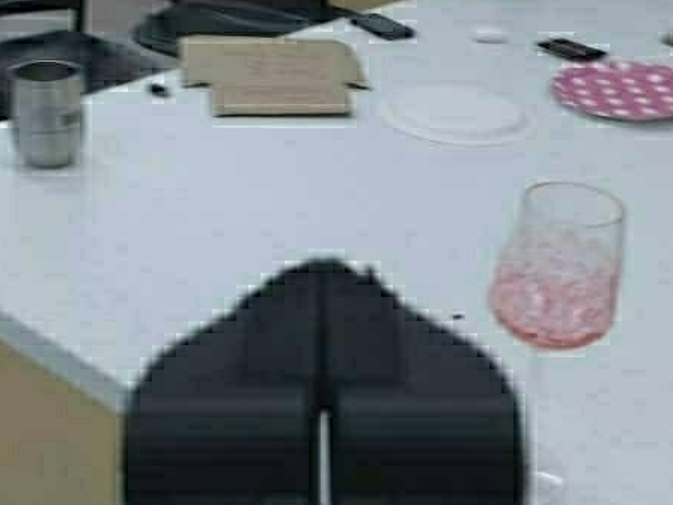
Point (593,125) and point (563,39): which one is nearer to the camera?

point (593,125)

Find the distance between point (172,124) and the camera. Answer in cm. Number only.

121

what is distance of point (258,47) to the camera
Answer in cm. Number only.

146

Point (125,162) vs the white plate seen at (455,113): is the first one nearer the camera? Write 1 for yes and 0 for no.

1

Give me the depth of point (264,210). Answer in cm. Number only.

102

